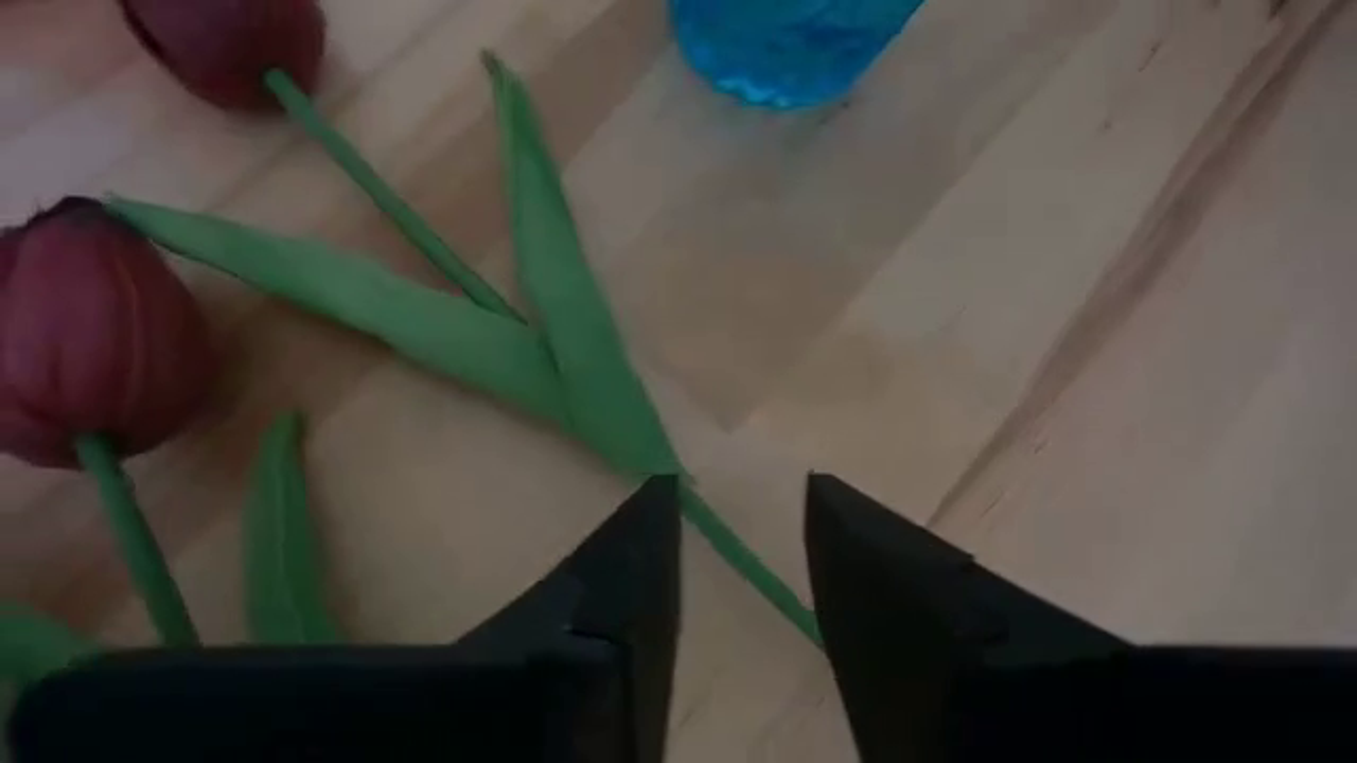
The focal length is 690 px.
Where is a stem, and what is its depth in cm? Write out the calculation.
Pixel: (289, 94)
Endpoints: (267, 73), (496, 312)
Apparent span = sqrt((496 - 267)**2 + (312 - 73)**2) = 331 px
Actual span ~ 6.8 cm
Distance = focal length * actual span / apparent span = 690 * 6.8 / 331 = 14.2 cm
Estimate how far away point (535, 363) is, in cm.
14.0
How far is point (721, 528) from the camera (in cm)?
14.6
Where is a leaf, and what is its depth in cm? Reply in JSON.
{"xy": [285, 590], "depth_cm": 12.6}
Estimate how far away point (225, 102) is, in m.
0.145
